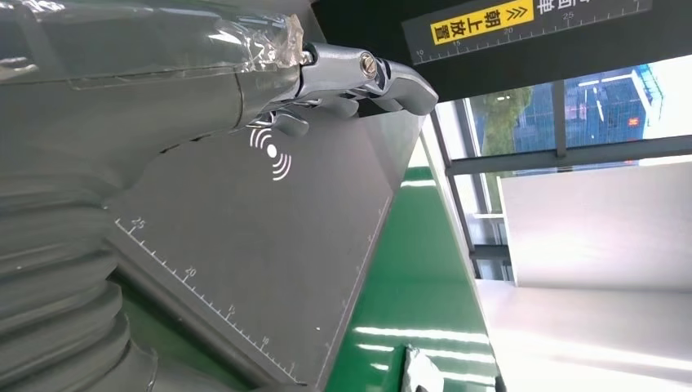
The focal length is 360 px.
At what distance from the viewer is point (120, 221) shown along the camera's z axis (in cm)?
21.1

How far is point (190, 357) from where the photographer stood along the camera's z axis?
0.876ft

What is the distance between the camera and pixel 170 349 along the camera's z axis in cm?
25.1
